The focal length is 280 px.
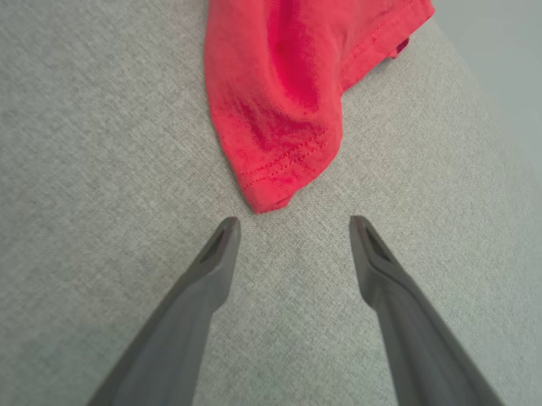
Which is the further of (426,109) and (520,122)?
(520,122)

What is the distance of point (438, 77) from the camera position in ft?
0.78

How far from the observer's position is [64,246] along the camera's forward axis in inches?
3.99

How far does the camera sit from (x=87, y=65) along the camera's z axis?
4.45 inches

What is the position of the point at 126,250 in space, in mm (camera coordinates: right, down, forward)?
(-55, 18, 108)

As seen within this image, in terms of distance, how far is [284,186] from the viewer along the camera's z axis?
126mm

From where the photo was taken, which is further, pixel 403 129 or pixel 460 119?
pixel 460 119

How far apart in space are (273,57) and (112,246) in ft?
0.34

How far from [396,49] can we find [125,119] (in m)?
0.17

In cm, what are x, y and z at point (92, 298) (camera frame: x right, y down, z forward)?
(-6.4, 3.5, 10.2)

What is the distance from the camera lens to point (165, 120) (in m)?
0.12

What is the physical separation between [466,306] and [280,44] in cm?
20.0

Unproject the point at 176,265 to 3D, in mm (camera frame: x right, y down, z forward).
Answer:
(-38, 25, 114)

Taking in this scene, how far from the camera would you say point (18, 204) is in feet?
0.32

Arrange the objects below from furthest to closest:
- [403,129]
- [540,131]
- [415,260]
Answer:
[540,131], [403,129], [415,260]

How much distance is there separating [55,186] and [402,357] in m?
0.12

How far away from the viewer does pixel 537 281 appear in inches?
9.57

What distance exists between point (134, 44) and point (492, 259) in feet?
0.90

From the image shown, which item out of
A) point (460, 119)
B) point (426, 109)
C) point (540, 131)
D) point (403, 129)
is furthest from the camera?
point (540, 131)

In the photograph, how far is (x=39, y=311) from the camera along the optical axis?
0.316ft

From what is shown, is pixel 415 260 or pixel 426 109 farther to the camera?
pixel 426 109

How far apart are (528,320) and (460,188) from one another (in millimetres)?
131

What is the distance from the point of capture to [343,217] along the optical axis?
0.495 feet
